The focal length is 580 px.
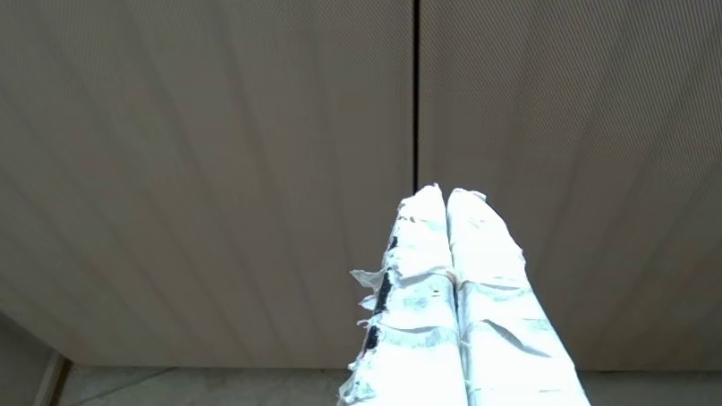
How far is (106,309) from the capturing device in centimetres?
60.9

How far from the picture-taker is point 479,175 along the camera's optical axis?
394 millimetres

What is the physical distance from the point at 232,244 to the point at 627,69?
12.66 inches

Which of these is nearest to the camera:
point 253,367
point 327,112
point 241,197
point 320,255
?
point 327,112

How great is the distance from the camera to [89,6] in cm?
30.6

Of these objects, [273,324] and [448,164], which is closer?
[448,164]

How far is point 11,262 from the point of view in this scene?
1.749ft

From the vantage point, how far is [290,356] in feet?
2.291

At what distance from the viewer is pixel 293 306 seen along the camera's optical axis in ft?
1.902

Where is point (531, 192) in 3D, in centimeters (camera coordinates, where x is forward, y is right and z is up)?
(40.7, 12.1, 0.7)

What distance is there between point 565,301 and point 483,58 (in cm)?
32.2

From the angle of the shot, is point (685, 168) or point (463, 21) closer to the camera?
point (463, 21)

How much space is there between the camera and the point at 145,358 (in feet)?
2.374

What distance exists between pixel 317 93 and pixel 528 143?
0.441 feet

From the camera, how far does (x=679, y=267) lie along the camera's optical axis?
485 mm

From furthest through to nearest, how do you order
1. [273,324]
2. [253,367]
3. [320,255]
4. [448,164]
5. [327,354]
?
[253,367]
[327,354]
[273,324]
[320,255]
[448,164]

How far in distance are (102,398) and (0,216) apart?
0.407 meters

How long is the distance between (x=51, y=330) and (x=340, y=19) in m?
0.548

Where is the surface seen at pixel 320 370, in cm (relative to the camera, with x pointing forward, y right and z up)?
(78.7, -5.4, -22.9)

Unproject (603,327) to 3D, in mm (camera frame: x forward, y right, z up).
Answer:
(595, 257, -132)

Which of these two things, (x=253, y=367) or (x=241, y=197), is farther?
(x=253, y=367)

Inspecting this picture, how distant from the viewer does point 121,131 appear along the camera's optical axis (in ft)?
1.243

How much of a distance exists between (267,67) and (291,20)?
0.036 m
